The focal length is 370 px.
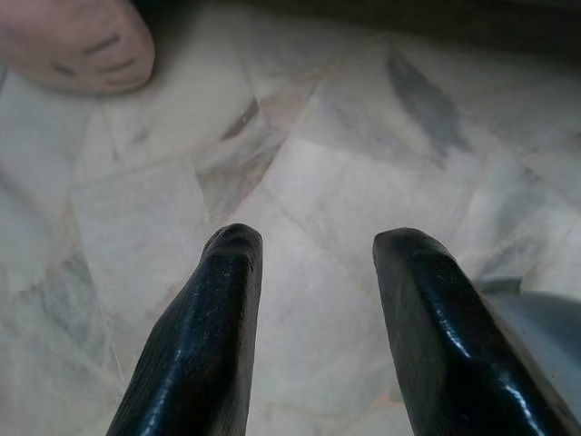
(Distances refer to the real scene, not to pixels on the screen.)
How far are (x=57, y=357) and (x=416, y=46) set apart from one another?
96.4cm

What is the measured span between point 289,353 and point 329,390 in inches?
3.47

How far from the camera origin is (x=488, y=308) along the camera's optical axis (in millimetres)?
61

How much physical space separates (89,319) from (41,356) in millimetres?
143

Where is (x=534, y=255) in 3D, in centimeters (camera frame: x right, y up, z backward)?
(37.0, -6.0, -55.7)

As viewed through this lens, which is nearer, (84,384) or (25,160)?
(84,384)

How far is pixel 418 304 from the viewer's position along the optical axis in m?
0.066

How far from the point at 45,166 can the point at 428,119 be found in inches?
32.36

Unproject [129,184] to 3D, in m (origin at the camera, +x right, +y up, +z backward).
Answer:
(-0.341, 0.067, -0.758)

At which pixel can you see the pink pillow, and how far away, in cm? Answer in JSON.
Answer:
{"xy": [78, 41], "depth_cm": 56.7}

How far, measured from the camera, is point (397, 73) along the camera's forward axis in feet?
2.286

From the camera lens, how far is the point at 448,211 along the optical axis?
1.951ft

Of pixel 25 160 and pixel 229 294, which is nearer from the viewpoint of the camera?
pixel 229 294

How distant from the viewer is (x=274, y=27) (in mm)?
763

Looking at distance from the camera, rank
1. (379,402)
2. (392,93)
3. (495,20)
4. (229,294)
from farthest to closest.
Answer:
(495,20) > (392,93) > (379,402) > (229,294)

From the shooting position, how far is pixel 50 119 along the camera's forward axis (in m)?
0.833

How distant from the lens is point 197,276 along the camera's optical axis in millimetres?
68

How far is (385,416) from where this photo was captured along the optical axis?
58.3cm
